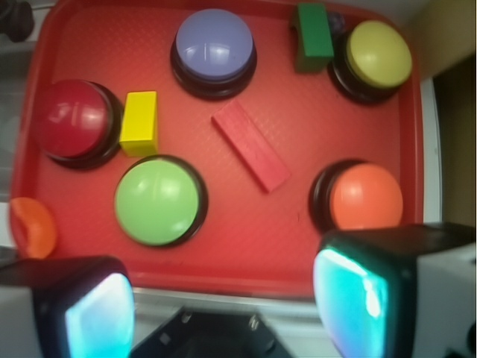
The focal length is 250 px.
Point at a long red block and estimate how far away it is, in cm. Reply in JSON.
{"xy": [232, 121], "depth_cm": 23.1}
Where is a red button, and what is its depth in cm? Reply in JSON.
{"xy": [71, 117], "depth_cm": 20.7}
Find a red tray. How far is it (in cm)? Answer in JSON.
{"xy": [254, 247], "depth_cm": 23.8}
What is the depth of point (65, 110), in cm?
20.6
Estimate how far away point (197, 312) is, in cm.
21.5
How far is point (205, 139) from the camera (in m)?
0.245
